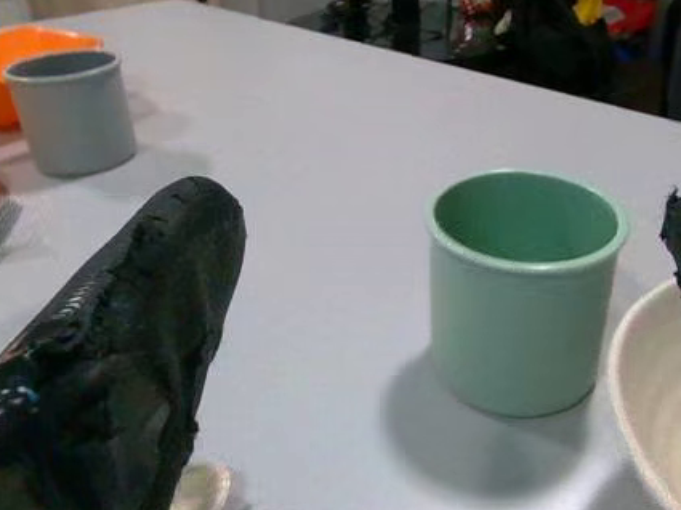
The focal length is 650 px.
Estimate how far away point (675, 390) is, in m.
0.230
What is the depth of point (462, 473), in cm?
24.3
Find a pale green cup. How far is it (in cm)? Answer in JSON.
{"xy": [527, 242], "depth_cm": 30.4}
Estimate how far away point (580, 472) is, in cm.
24.2
